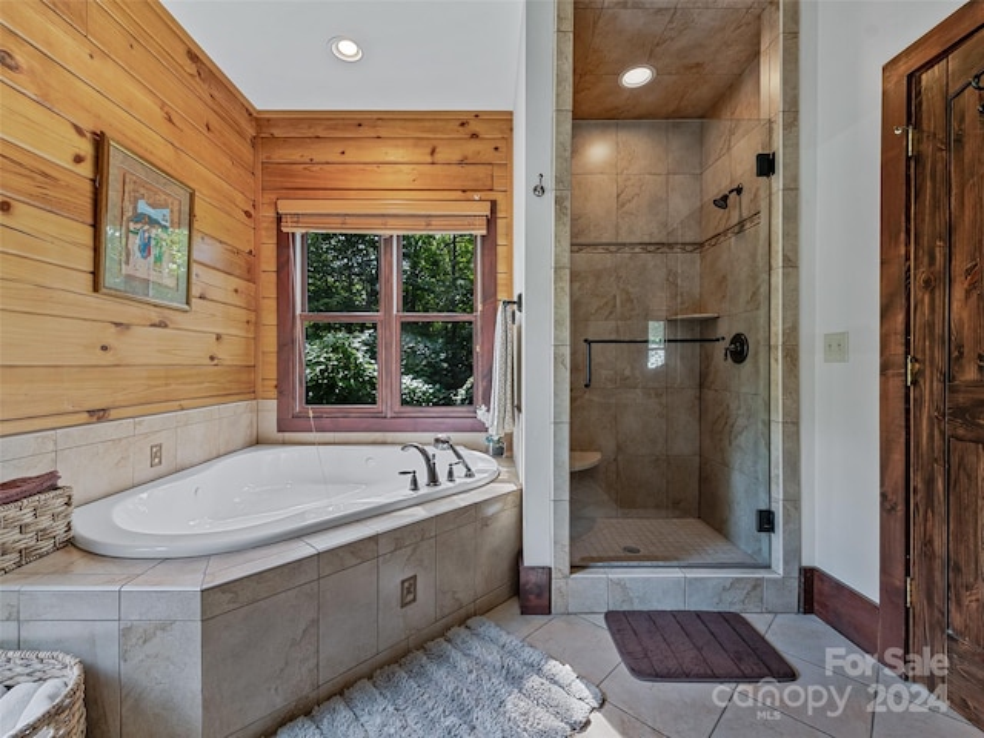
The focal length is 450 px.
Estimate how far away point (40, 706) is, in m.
1.029
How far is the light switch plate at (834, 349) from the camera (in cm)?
179.3
